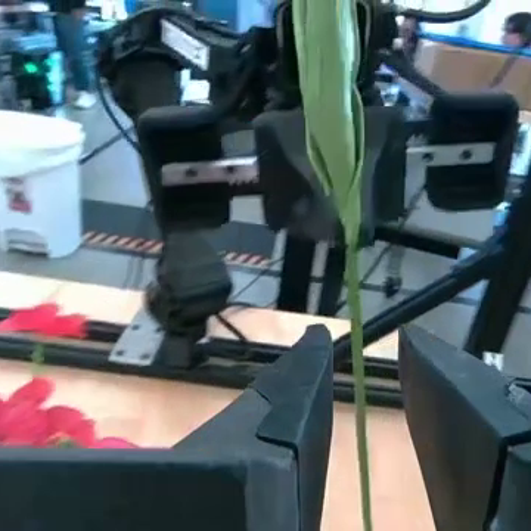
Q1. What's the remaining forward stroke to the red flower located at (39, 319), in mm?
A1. Approximately 102 mm.

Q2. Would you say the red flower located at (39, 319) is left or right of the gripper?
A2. That's left.

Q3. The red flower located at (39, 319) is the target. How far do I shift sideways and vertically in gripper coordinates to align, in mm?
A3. It's 141 mm left and 41 mm down.

